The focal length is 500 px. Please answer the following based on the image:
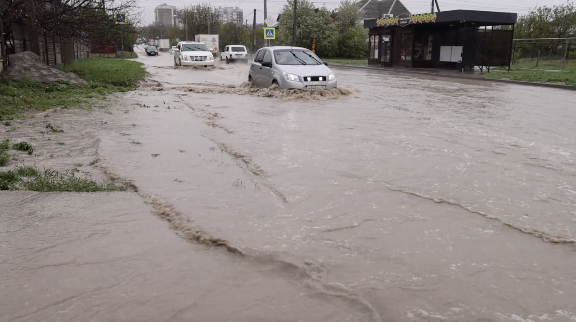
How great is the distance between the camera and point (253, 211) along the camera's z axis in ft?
15.3

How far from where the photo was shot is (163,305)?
2990mm

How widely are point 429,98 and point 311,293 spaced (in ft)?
39.6

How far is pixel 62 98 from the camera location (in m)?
12.9

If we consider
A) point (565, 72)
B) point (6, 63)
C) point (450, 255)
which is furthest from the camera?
point (565, 72)

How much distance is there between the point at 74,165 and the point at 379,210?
387cm

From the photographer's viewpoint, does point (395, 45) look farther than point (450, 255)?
Yes

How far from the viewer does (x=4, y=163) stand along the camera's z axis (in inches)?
239

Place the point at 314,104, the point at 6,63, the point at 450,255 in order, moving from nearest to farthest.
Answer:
the point at 450,255
the point at 314,104
the point at 6,63

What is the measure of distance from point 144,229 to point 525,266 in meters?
3.00

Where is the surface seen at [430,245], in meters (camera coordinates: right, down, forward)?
(1.13, 0.67, 3.95)

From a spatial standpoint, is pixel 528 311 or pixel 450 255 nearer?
pixel 528 311

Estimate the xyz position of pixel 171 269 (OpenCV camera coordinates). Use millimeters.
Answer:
(-808, 752, 3449)

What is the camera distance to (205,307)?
2988 millimetres

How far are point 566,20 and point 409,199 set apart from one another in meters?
37.7

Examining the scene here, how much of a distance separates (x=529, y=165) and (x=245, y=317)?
5.00m

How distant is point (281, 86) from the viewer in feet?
45.4

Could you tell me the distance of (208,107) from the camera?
1249 cm

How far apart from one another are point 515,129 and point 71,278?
8.18m

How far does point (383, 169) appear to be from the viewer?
623cm

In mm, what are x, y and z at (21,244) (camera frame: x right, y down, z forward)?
(-2040, 639, 3812)

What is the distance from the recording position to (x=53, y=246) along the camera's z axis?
3781 millimetres

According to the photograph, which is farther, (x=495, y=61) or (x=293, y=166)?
(x=495, y=61)
